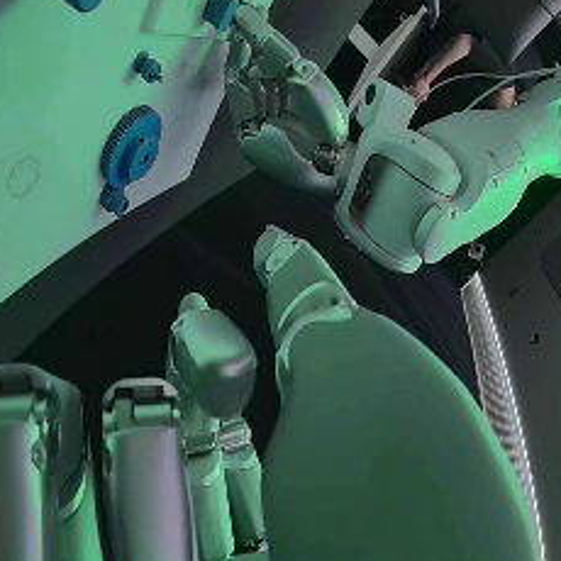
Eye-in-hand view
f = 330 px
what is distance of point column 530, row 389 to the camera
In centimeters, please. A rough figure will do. ~169 centimeters.
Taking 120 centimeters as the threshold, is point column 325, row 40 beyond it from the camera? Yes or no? No.
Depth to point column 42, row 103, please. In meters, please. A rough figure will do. ~0.16 meters.
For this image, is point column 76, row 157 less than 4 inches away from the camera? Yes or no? No.
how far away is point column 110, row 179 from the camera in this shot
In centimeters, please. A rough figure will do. ~25 centimeters.
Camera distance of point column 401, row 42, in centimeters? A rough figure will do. ~149 centimeters.
